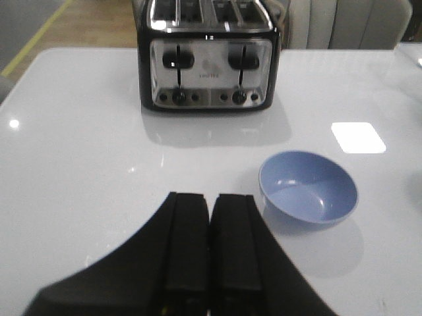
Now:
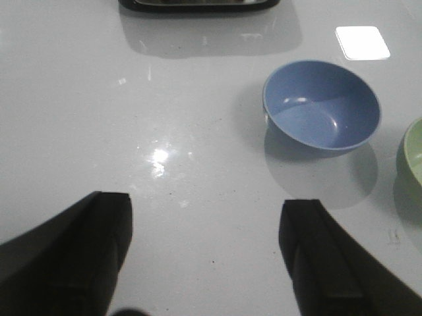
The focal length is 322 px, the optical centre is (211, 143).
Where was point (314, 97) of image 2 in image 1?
[303, 181]
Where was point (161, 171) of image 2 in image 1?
hidden
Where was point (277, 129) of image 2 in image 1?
[273, 206]
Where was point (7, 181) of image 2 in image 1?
[38, 250]
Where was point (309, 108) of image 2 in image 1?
[299, 189]
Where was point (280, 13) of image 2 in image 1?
[272, 113]
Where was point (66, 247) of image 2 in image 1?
on the gripper
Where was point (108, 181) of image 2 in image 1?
hidden
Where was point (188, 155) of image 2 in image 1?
hidden
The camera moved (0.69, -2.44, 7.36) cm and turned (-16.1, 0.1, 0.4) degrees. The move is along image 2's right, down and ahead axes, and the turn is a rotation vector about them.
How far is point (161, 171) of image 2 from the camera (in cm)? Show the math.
Same point in image 1: hidden, so can't triangulate
Estimated depth: about 37.5 cm
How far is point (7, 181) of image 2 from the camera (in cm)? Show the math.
Same point in image 1: (38, 250)
Lens distortion: small
Without the rotation = (38, 250) rotated by (16.1, -0.1, -0.4) degrees = (46, 157)
Parallax in x = 46 - 7 = 39 px
Pixels from centre = 46 - 211 = -165 px
Depth = (focal length * move right - pixels from centre * move ahead) / parallax = (322 * 0.69 - (-165) * 7.36) / 39 = (222.18 - (-1214.4)) / 39 = 1436.58 / 39 = 36.8 cm
